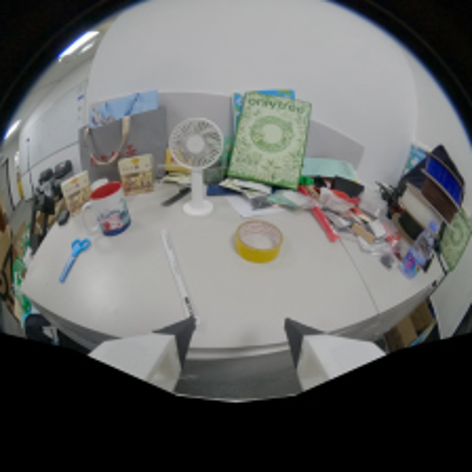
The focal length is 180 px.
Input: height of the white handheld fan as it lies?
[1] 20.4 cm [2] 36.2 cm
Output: 1
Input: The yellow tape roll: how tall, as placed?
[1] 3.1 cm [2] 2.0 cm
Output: 1
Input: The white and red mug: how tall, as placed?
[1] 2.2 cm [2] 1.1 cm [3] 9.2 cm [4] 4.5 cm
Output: 3
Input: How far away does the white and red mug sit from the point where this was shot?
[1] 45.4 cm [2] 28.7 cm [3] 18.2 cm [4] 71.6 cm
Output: 2
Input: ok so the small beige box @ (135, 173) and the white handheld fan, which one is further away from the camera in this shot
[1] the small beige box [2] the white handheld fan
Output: 1
